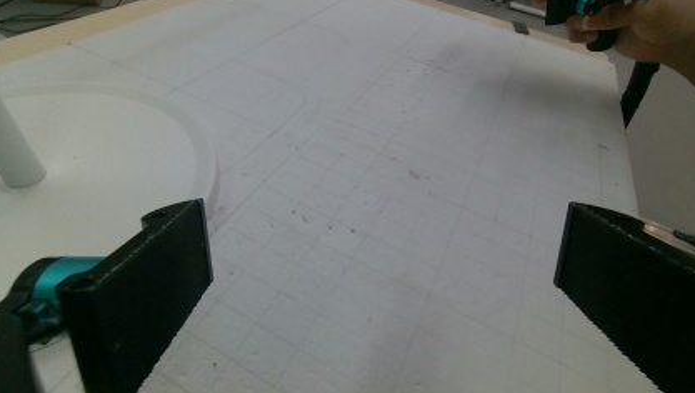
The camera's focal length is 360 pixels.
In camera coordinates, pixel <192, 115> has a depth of 27.0 cm.
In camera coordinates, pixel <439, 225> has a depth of 24.0 cm.
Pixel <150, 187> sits 21.6 cm from the camera.
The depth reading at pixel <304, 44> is 40.2 cm.
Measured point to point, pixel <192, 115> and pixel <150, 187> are 7.8 cm apart.
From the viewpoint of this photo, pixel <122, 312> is 6.4 cm away.
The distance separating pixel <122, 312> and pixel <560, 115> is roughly 41.5 cm.
